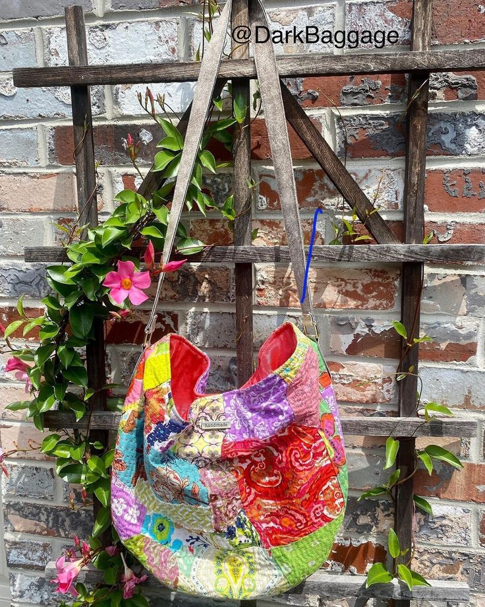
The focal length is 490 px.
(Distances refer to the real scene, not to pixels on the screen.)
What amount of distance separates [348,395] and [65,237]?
2.00 ft

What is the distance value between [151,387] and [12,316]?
47cm

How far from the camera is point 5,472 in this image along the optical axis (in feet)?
3.29

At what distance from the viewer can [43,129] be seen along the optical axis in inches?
37.0

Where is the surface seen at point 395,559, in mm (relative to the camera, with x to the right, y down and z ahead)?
(276, 463, 896)

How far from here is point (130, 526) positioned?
742 millimetres

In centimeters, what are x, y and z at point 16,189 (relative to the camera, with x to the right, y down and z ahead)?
(-44, -22, 96)

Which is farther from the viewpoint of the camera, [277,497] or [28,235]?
[28,235]

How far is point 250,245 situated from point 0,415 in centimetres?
66

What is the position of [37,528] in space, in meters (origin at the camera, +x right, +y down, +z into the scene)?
(-0.43, 0.47, 1.04)

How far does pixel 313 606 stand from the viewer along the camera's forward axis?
37.8 inches

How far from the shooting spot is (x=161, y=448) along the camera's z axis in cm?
69

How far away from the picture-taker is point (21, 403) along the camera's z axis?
0.92 meters

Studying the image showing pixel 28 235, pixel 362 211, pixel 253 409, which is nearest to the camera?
pixel 253 409

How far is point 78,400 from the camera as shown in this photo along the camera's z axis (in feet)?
3.03

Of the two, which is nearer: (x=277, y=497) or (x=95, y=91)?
(x=277, y=497)

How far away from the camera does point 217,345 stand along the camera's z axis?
0.92 m

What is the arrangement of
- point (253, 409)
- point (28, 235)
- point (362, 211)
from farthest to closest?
point (28, 235) → point (362, 211) → point (253, 409)

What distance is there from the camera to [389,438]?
2.80 feet

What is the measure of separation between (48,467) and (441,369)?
0.80 metres

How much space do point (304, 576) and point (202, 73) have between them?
76 centimetres

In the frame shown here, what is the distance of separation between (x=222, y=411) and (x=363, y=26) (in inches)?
25.9

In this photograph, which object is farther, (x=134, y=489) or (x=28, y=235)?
(x=28, y=235)
